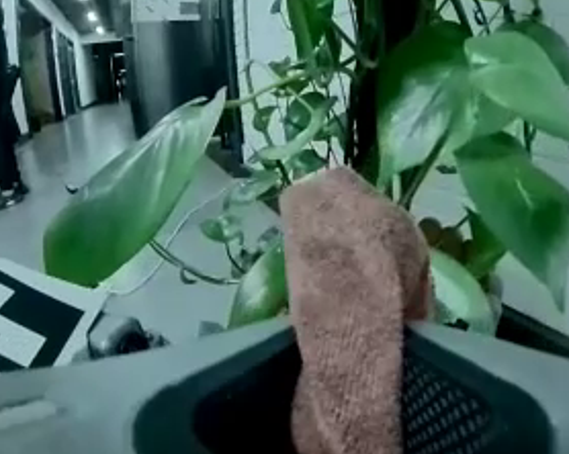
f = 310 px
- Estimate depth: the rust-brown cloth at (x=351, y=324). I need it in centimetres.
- 8.8 cm
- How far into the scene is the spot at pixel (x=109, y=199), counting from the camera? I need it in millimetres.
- 199 mm
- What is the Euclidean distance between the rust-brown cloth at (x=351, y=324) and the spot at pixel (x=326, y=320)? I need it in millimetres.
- 7 mm
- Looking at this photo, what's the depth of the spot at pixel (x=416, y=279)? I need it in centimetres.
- 9.7 cm
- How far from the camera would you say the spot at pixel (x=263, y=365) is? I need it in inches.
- 3.2 in
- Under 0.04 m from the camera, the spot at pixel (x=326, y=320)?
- no
